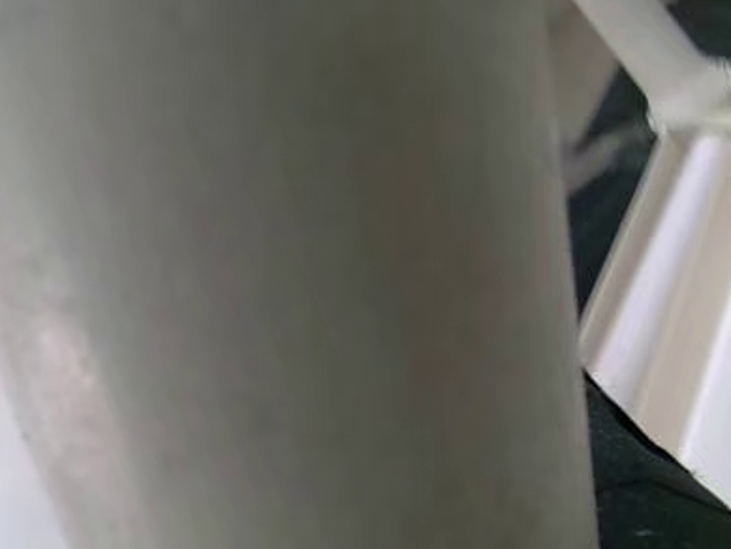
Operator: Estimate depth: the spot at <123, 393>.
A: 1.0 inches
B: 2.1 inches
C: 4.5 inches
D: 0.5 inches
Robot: B
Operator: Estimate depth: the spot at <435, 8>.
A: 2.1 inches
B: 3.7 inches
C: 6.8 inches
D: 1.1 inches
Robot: A
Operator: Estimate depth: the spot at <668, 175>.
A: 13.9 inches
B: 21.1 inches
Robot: B
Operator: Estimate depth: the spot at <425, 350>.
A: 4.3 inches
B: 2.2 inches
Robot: B
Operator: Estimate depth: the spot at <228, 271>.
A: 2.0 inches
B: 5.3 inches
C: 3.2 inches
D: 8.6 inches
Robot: A
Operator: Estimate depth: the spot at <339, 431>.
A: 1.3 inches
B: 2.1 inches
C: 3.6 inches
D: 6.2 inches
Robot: B
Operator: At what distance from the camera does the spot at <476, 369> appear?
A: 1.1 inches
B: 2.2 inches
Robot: B
